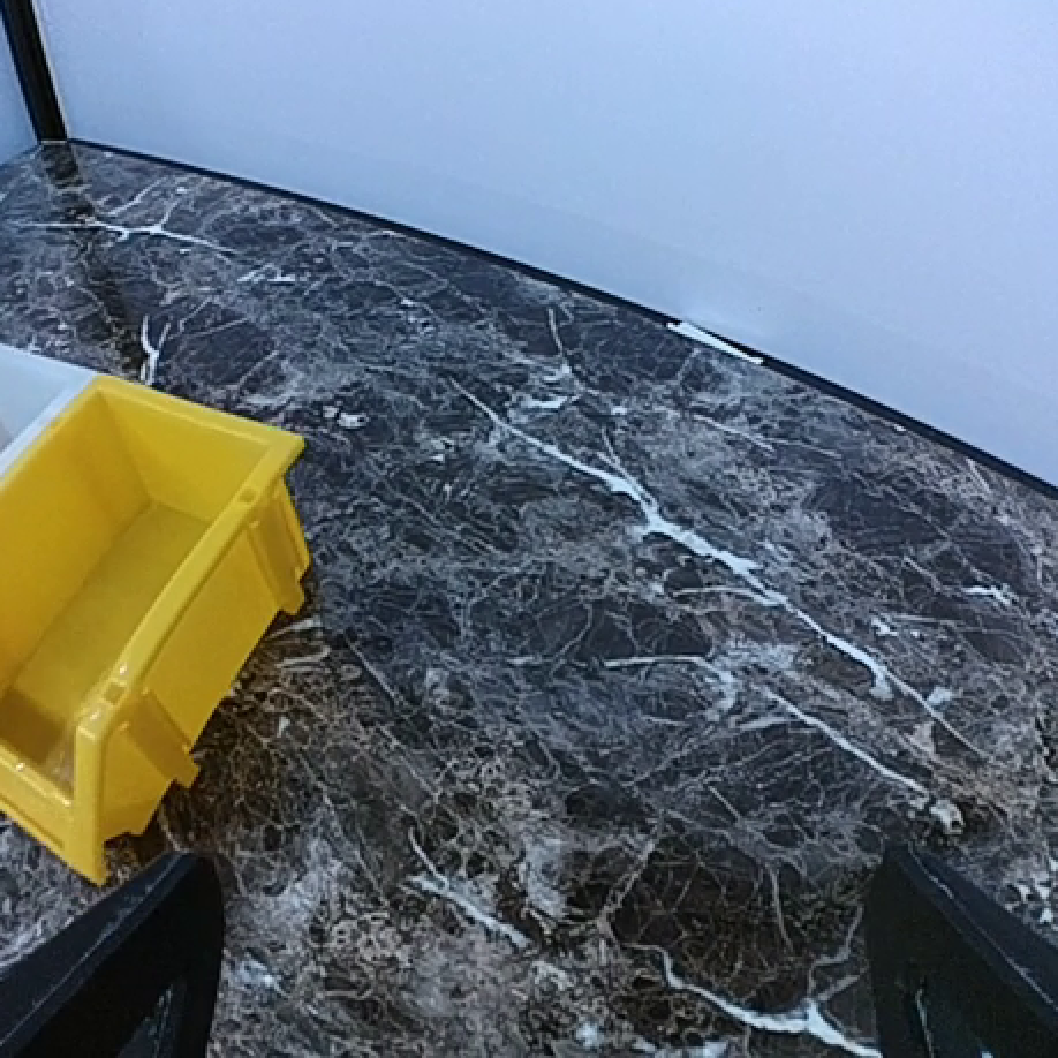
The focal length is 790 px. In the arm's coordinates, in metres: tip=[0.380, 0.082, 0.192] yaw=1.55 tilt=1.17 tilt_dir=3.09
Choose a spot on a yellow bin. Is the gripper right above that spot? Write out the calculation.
Yellow bin: at (88, 614)
Going straight down, the gripper lands at: (517, 1015)
Offset right in the image ≈ -0.198 m
Offset up in the image ≈ 0.151 m
Image right, in the arm's axes = (cos(yaw), sin(yaw)) = (cos(1.55), sin(1.55)) = (0.021, 1.000)
Image up, in the arm's axes = (-sin(yaw), cos(yaw)) = (-1.000, 0.021)
Move = offset right × image right + offset up × image up = -0.198 × (0.021, 1.000) + 0.151 × (-1.000, 0.021) = (-0.155, -0.195) m
Goal = tip + move = (0.380, 0.082) + (-0.155, -0.195) = (0.225, -0.113) m
Distance to move = √((-0.155)² + (-0.195)²) = 0.249 m
Lined up (within 0.02 m)? 0.249 ≥ 0.02, so no
